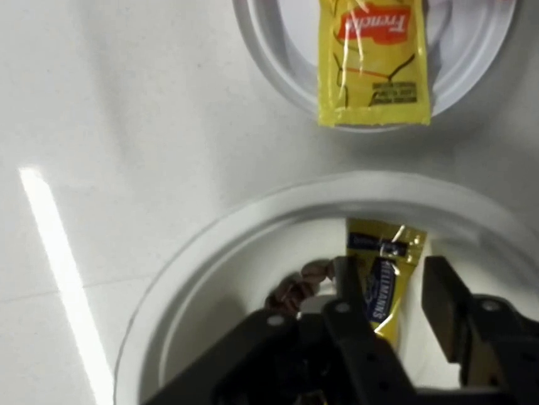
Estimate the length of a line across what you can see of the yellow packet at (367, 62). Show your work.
True size ≈ 3.4 cm
Edges: (318, 63), (426, 61)
Apparent size = √((426 − 318)² + (63 − 61)²) = 108 px
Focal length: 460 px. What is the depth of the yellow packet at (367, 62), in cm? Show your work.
Depth = focal length × true size / apparent size = 460 × 3.4 / 108 = 14.5 cm
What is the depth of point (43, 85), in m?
0.166
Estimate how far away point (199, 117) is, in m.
0.170
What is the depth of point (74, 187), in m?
0.176
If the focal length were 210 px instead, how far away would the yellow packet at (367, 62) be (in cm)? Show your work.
Depth = focal length × true size / apparent size = 210 × 3.4 / 108 = 6.6 cm
